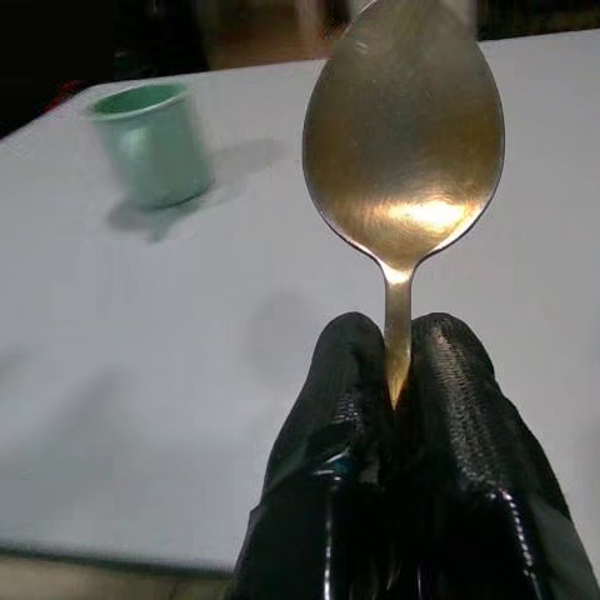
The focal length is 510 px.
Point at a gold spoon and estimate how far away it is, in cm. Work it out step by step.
Pixel: (404, 138)
Edge pixels: (314, 203), (489, 203)
Size in pixels = 489 − 314 = 175 px
Real size ≈ 3.9 cm
Depth = focal length × real size / size in pixels = 510 × 3.9 / 175 = 11.4 cm
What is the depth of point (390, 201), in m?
0.113
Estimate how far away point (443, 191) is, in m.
0.112
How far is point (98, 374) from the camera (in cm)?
27.2
